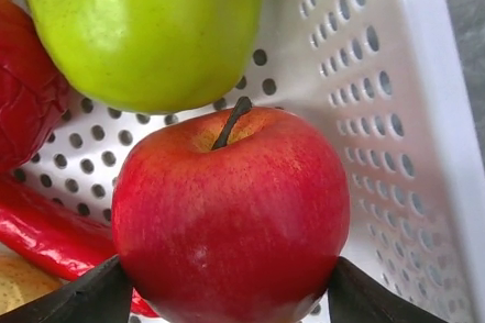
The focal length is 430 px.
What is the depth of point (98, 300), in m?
0.111
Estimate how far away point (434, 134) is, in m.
0.098
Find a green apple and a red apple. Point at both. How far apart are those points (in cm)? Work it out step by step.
Green apple: at (149, 31), depth ≈ 11.1 cm
Red apple: at (231, 231), depth ≈ 10.8 cm
Offset in the image plane ≈ 5.6 cm
Depth offset = 11.1 - 10.8 = 0.3 cm
Distance = sqrt(offset in the image plane^2 + depth offset^2) = sqrt(5.6^2 + 0.3^2) = 5.6 cm
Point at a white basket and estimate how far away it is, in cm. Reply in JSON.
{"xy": [356, 55], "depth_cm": 12.4}
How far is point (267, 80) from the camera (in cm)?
17.4
